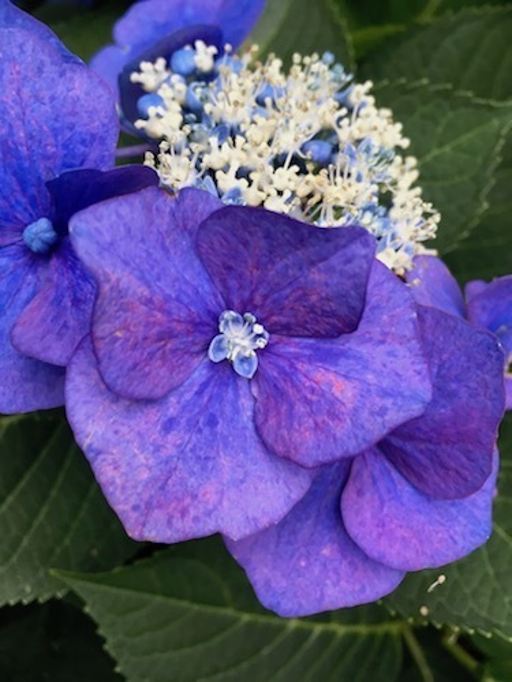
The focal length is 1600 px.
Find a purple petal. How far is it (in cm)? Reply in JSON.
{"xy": [182, 456], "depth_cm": 20.0}
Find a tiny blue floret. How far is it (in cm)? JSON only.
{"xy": [238, 341], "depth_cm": 20.3}
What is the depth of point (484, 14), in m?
0.286
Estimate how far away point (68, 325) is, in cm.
20.5
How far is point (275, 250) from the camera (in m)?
0.195
